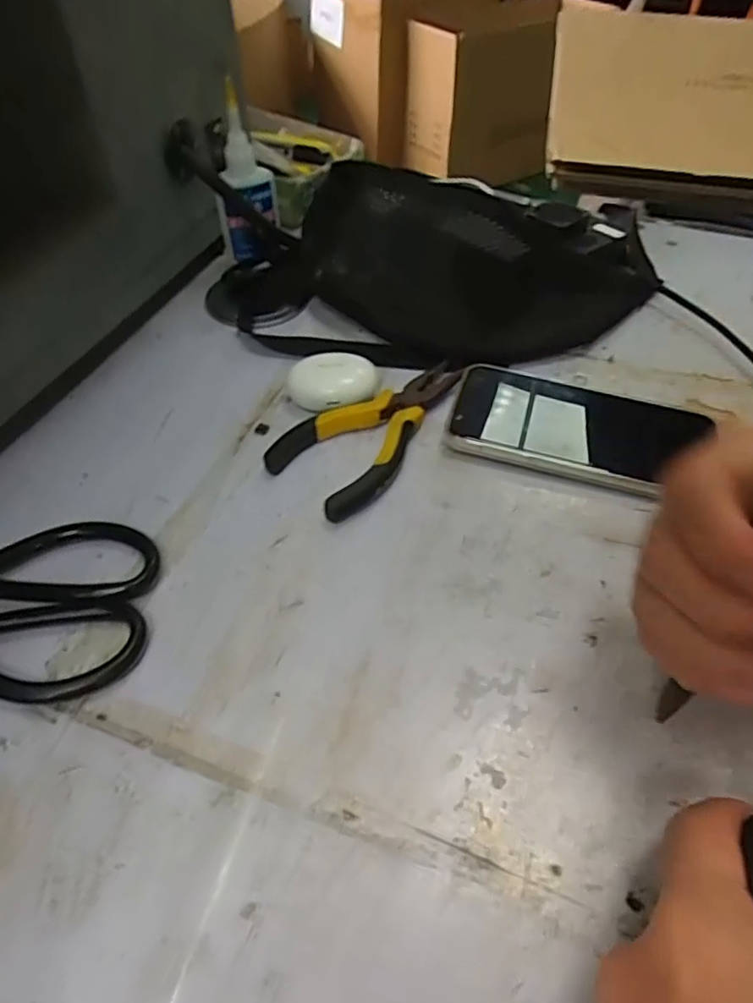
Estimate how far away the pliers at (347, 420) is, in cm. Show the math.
Edge pixels: (463, 369), (324, 509)
Physical span across the view ≈ 12.6 cm
Span in pixels = √((463 - 324)² + (509 - 369)²) = 197 px
Focal length ≈ 610 px
Depth = focal length · physical span / span in pixels = 610 · 12.6 / 197 = 39.0 cm
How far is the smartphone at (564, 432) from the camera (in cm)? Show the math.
Edge pixels: (461, 384), (701, 439)
Physical span across the view ≈ 15.6 cm
Span in pixels = √((701 - 461)² + (439 - 384)²) = 246 px
Depth = focal length · physical span / span in pixels = 610 · 15.6 / 246 = 38.7 cm
